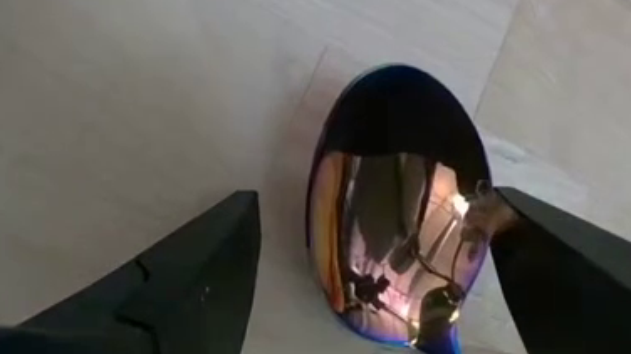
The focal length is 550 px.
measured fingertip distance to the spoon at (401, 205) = 0.8 centimetres
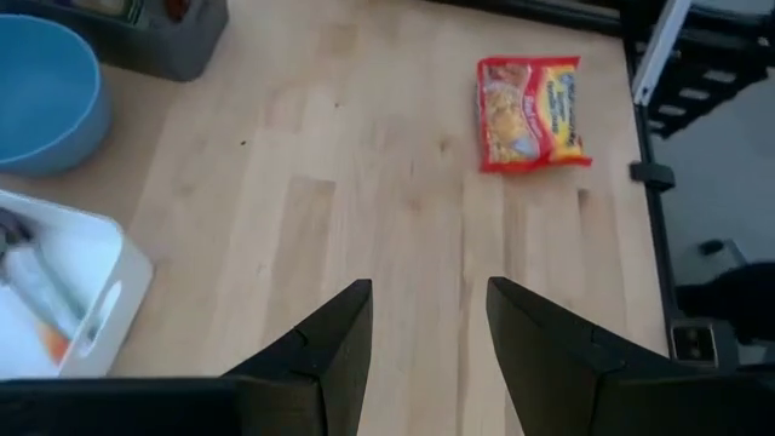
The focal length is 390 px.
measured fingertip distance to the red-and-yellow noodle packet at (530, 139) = 36.8 centimetres
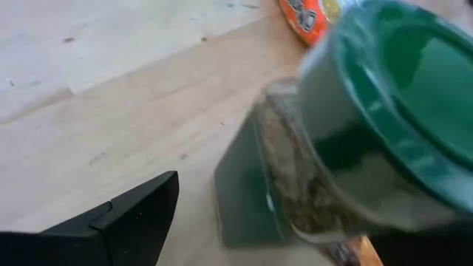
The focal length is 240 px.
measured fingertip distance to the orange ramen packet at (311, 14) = 13.3 centimetres
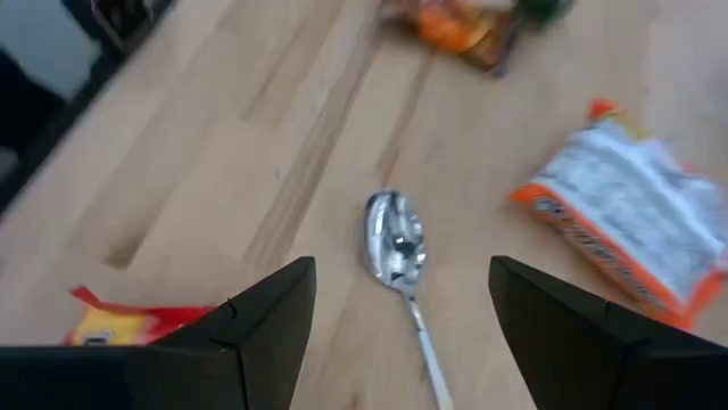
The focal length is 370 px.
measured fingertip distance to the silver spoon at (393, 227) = 12.5 centimetres
